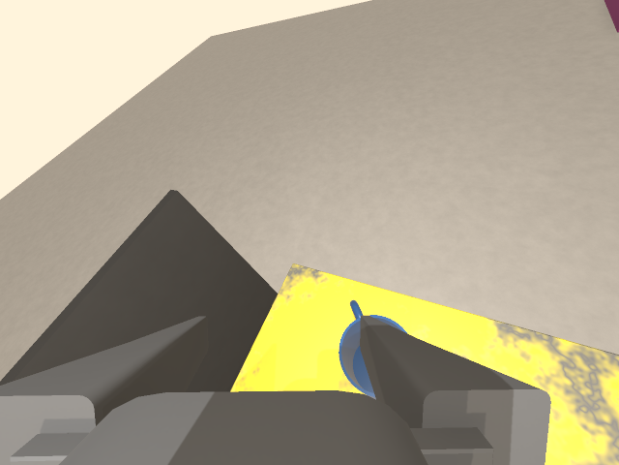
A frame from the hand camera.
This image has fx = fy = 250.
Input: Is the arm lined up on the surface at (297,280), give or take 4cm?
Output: nope
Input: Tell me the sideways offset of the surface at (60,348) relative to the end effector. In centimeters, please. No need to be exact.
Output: left by 32cm
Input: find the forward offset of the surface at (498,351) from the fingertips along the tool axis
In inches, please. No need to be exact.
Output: roughly 7in
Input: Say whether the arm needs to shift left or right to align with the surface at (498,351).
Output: right
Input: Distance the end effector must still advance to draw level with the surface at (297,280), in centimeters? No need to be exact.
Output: roughly 32cm
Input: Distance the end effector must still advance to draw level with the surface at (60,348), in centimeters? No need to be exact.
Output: roughly 20cm
